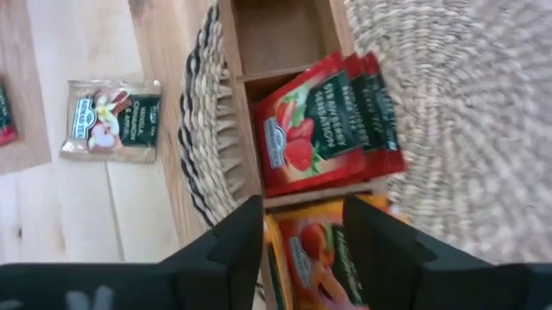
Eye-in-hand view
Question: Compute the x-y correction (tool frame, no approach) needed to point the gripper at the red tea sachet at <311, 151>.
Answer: 0.9 cm to the right and 0.4 cm up

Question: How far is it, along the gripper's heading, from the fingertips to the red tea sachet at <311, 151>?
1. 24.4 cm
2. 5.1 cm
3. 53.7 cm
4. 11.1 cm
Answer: 2

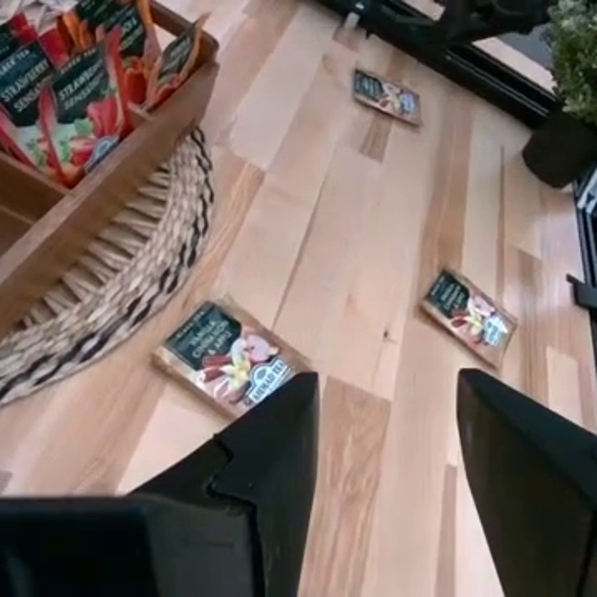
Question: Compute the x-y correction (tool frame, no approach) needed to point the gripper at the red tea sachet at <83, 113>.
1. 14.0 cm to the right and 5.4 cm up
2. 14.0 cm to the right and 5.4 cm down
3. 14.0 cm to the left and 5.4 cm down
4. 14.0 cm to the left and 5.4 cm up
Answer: 4

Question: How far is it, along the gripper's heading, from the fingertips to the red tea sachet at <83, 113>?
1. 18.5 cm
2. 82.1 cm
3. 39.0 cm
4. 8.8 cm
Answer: 1

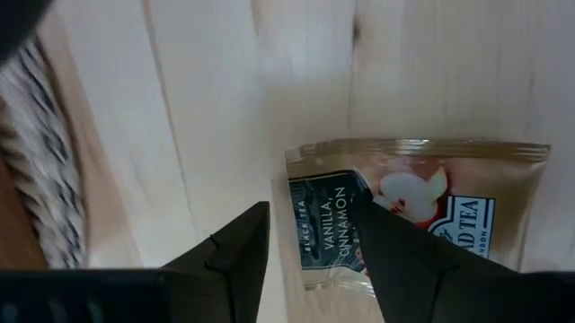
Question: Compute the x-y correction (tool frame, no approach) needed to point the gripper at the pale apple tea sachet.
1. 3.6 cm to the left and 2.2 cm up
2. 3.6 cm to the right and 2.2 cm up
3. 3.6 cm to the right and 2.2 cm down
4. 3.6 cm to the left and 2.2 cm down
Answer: 2

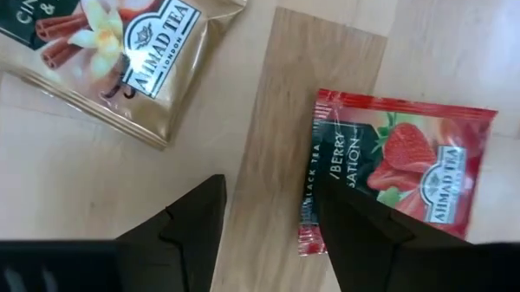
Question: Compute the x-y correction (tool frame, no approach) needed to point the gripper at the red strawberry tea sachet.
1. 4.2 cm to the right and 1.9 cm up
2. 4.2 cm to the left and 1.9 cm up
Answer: 1

